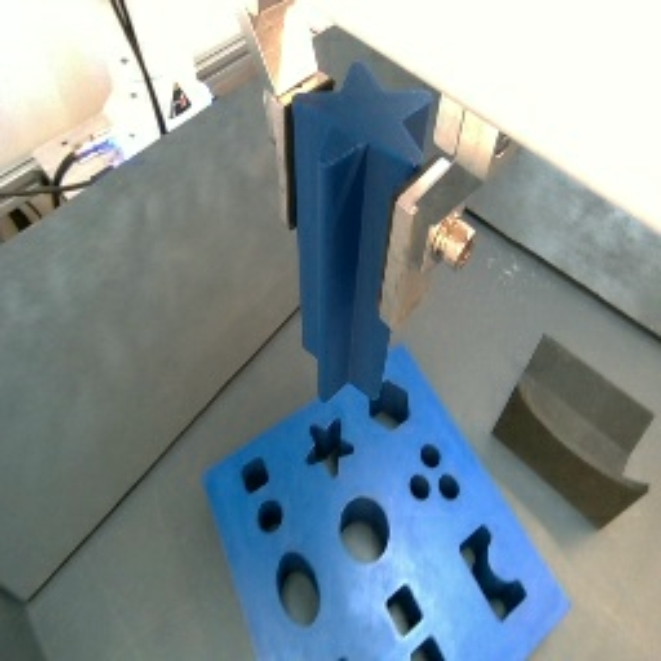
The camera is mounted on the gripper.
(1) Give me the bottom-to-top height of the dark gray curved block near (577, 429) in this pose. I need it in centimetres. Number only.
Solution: 6.6
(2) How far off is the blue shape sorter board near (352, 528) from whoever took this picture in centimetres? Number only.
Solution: 39.1
